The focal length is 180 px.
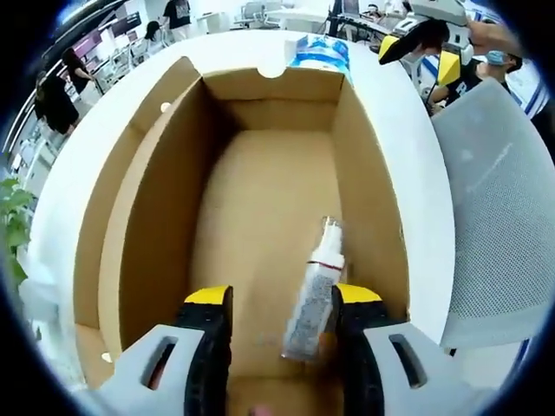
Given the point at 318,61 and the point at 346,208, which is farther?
the point at 318,61

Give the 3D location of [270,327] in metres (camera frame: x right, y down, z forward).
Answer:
(-0.012, 0.104, 0.134)

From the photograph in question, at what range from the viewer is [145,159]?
3.98 inches

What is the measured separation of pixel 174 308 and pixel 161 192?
0.335 feet

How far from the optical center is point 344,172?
0.171 metres

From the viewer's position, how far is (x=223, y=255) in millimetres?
159

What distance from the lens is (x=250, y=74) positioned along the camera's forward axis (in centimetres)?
14.6

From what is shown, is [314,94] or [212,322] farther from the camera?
[314,94]

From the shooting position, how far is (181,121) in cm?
13.3

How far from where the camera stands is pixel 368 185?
121mm

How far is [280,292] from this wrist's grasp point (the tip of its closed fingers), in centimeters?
3.3

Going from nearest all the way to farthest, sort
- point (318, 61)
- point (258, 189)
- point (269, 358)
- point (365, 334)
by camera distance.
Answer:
point (365, 334) < point (269, 358) < point (258, 189) < point (318, 61)

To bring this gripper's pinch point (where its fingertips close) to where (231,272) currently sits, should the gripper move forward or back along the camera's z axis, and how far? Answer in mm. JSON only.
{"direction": "forward", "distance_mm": 29}

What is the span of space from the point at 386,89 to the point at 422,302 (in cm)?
40.9

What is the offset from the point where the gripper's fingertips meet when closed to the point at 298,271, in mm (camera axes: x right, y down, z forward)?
(15, 7, 30)

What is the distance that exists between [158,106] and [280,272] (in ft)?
0.829

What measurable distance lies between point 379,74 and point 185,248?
544 millimetres

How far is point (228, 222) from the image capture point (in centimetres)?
17.2

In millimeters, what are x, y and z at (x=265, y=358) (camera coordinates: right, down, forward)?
(-16, 134, 120)

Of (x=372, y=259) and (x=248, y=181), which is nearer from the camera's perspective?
(x=372, y=259)

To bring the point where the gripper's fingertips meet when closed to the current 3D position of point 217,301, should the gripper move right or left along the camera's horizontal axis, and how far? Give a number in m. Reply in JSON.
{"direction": "left", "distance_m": 0.033}

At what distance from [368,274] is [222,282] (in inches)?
4.80

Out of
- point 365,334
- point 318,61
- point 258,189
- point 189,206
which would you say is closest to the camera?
point 365,334

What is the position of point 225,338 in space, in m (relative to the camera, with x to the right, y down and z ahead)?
(-0.028, 0.062, 0.066)

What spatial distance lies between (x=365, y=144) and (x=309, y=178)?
8.0 cm

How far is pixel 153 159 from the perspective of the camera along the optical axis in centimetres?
10.6

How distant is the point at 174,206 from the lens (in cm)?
13.8
